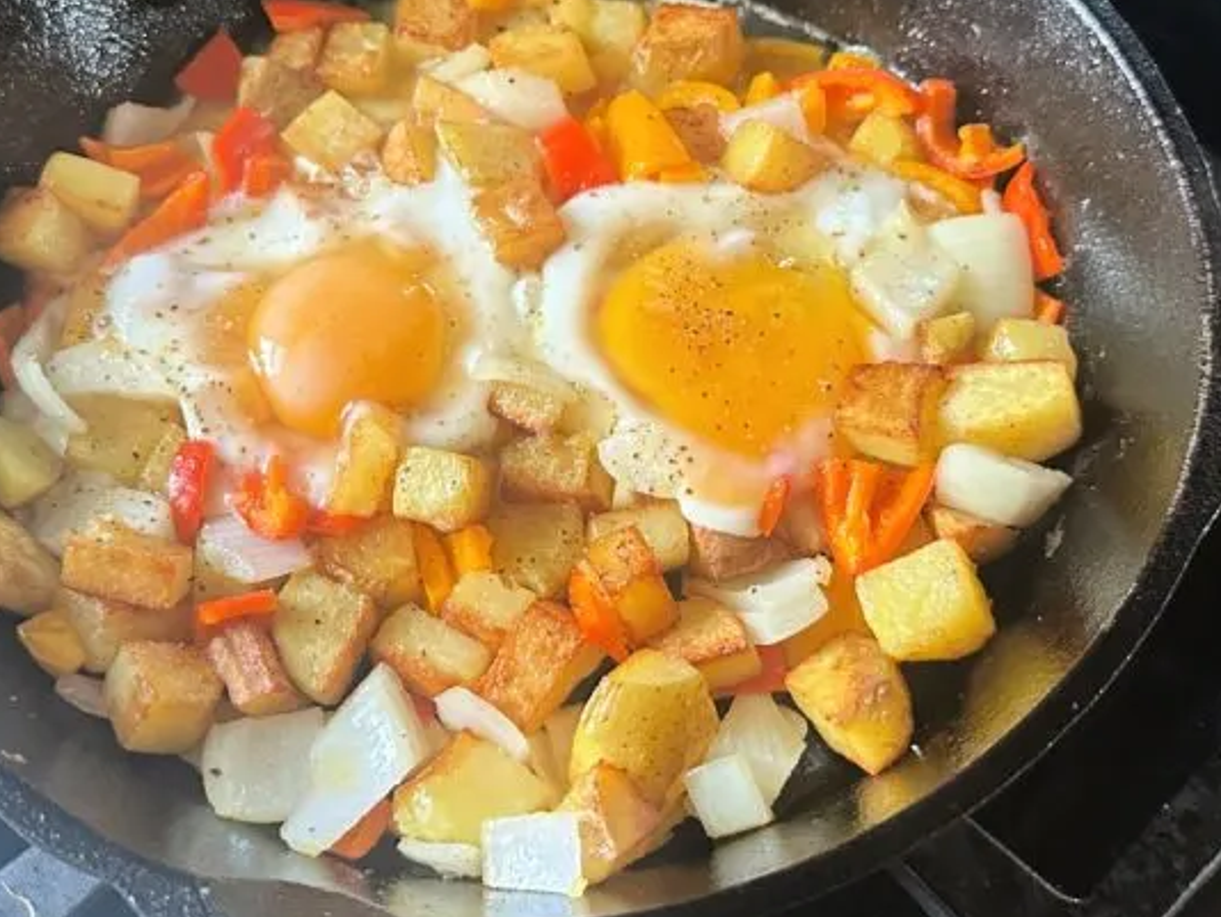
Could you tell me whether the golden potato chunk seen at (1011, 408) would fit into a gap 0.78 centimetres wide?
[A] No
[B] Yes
[A] No
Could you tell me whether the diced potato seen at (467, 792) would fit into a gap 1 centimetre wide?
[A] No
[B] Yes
[A] No
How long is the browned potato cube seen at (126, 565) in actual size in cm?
2.6 centimetres
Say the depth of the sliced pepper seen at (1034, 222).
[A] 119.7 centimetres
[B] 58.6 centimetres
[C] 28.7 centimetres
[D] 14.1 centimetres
[B] 58.6 centimetres
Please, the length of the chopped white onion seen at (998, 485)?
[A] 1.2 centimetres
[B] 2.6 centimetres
[B] 2.6 centimetres
